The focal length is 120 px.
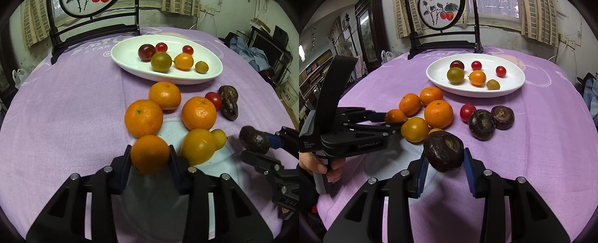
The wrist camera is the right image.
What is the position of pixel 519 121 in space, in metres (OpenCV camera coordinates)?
(0.124, -0.001, 0.169)

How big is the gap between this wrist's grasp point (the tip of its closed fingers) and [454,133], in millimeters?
49

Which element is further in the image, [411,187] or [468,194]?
[468,194]

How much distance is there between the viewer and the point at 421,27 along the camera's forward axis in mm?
895

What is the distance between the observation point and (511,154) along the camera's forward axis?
0.445ft

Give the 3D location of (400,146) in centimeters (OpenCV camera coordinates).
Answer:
(-7.3, 3.8, 16.9)

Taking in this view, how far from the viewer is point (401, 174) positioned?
0.071 m

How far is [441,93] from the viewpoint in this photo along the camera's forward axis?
207mm

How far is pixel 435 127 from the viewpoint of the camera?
0.170 m

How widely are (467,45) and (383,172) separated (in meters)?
0.535

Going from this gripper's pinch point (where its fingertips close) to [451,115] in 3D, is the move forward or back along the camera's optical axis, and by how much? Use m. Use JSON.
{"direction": "forward", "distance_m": 0.040}

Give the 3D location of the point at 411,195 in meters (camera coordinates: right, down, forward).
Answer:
(-0.023, 0.048, 0.061)

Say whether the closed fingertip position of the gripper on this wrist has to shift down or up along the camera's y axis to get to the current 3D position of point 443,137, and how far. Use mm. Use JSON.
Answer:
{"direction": "up", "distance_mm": 22}

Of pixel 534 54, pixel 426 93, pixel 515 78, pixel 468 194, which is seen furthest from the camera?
pixel 534 54

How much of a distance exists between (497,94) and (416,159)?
0.171 metres

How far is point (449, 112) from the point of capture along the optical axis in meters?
0.166

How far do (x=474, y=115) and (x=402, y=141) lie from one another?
0.119m

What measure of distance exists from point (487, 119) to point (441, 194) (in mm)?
116

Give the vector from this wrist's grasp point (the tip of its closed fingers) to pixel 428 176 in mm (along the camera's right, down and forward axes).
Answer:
(-25, 32, 4)

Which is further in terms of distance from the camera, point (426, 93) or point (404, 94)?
point (404, 94)

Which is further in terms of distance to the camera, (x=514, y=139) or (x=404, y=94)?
(x=404, y=94)

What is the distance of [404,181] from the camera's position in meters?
0.067

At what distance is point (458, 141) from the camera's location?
0.112 m

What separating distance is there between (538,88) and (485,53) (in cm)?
30.7

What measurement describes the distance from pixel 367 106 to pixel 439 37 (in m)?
1.125

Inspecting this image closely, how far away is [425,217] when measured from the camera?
96 mm

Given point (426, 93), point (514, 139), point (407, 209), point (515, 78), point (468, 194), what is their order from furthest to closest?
point (515, 78) > point (426, 93) > point (514, 139) > point (468, 194) > point (407, 209)
